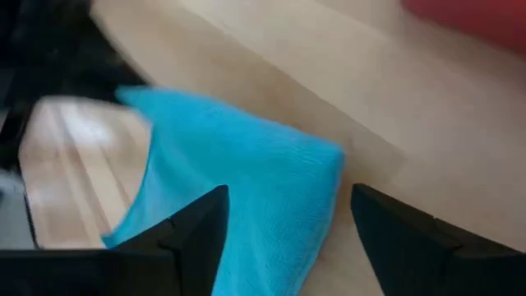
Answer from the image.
Q: does the blue cloth at <285, 157> fall within 0.028 m of gripper tips
Yes or no?
A: No
